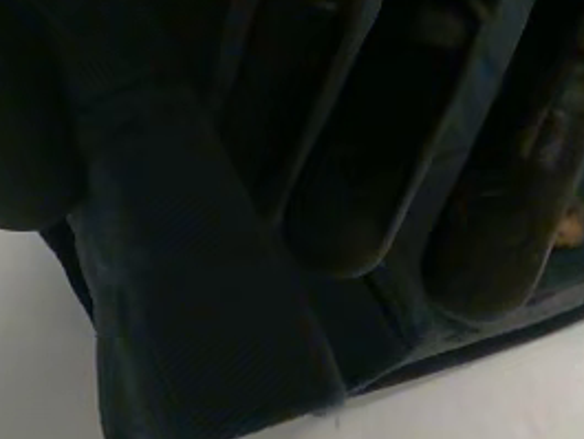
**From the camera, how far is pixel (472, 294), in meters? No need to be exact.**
Around 0.12 meters

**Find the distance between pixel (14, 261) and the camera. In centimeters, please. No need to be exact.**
Around 17 centimeters

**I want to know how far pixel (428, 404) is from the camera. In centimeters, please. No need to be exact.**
Around 20 centimeters

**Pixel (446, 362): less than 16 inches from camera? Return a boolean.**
True

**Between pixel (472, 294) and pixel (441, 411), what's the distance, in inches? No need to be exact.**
Around 3 inches

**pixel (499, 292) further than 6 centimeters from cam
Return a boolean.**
True

